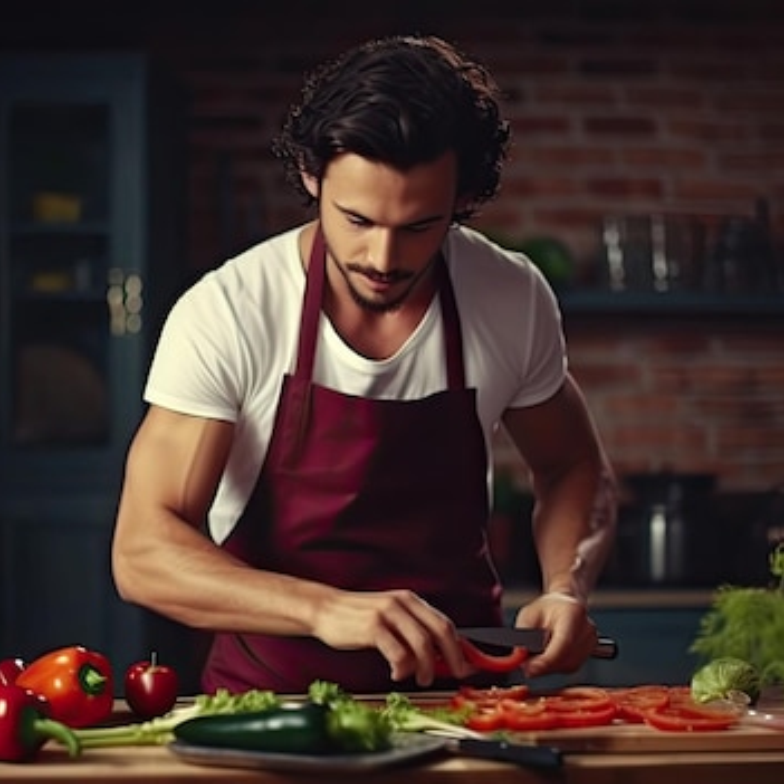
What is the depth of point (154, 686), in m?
2.500
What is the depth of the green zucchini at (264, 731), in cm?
215.0
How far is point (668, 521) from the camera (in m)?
5.074
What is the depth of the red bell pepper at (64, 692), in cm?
242.4
